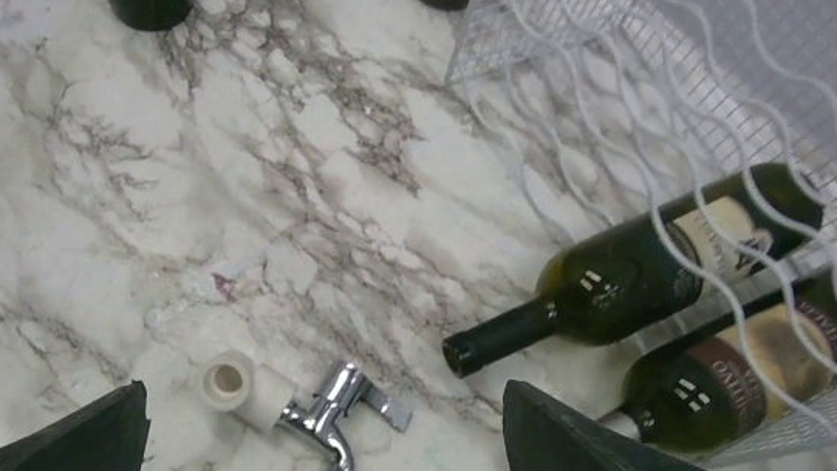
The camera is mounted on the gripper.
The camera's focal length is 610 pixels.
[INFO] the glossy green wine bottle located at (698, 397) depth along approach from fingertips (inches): 5
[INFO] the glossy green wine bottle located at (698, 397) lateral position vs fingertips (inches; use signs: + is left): -9
